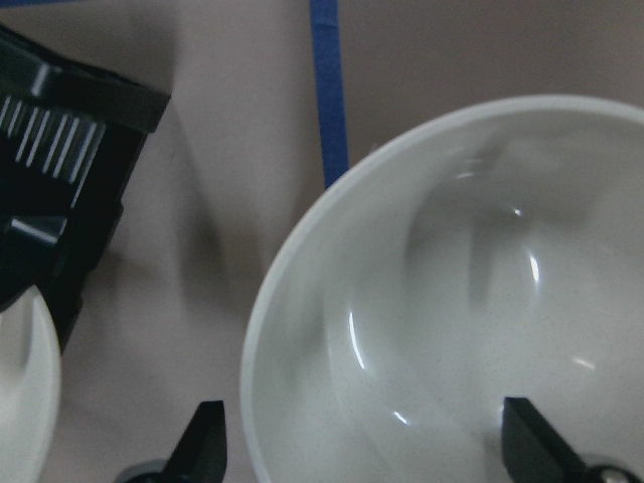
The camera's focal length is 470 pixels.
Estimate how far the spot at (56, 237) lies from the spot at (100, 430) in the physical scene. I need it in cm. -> about 11.5 cm
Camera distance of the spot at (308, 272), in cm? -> about 15.5 cm
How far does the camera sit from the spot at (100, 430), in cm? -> about 19.9 cm
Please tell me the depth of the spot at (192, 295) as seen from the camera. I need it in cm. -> about 18.7 cm
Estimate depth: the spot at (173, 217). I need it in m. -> about 0.179 m
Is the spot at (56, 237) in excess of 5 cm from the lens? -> yes
